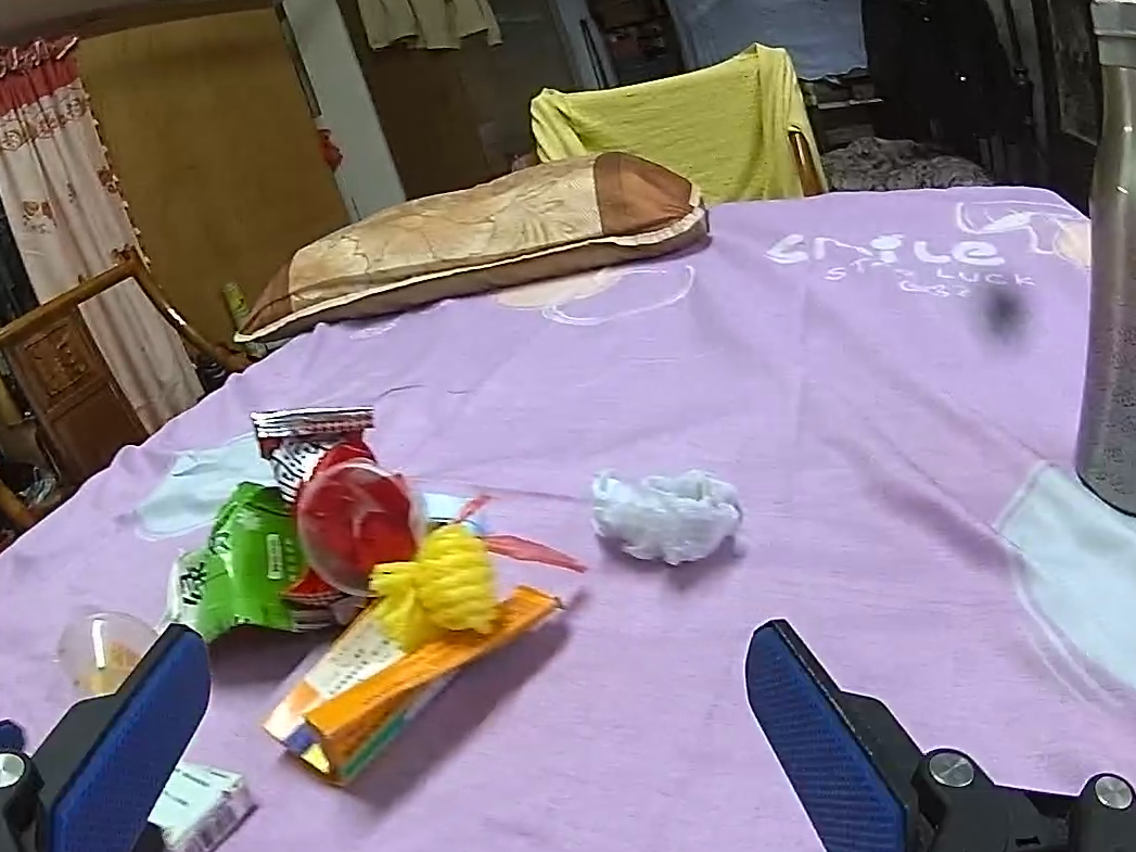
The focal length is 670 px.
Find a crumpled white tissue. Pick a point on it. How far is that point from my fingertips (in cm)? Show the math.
Where the fingertips would meet: at (488, 627), depth ≈ 12.9 cm
Crumpled white tissue: at (667, 514), depth ≈ 26.3 cm
Forward = object depth - fingertip depth = 26.3 - 12.9 = 13.4 cm
Right of the fingertips ≈ 7.4 cm
Down from the fingertips ≈ -0.8 cm
Straight-line distance = sqrt(forward^2 + right^2 + down^2) = sqrt(13.4^2 + 7.4^2 + (-0.8)^2) = 15.3 cm
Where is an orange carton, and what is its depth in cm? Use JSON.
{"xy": [411, 681], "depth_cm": 21.7}
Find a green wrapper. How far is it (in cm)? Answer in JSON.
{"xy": [249, 560], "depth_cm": 29.2}
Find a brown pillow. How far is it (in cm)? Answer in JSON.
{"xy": [479, 239], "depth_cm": 74.7}
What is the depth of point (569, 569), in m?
0.30
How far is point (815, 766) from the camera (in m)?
0.08
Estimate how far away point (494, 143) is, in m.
2.49
